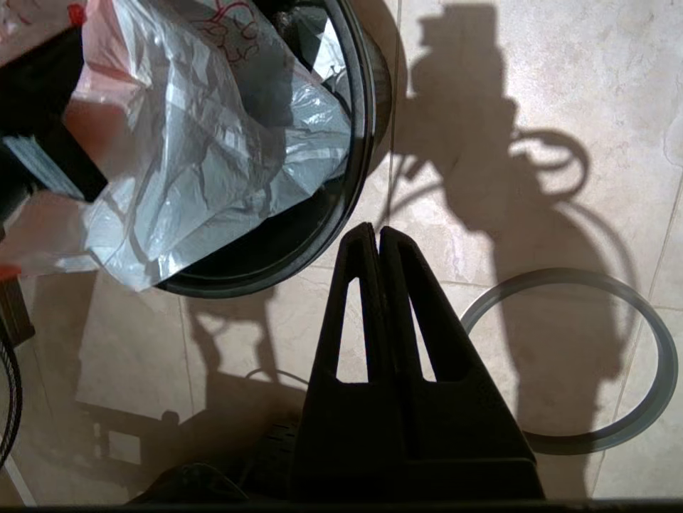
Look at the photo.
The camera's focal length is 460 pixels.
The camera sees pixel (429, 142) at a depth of 51.4 centimetres.
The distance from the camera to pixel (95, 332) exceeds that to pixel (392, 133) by 23.5 centimetres.
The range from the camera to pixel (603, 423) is 58.3 centimetres.
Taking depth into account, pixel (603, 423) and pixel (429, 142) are 42.8 centimetres apart.
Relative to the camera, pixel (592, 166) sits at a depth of 48.1 centimetres.
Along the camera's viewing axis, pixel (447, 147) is 51.1 centimetres out.
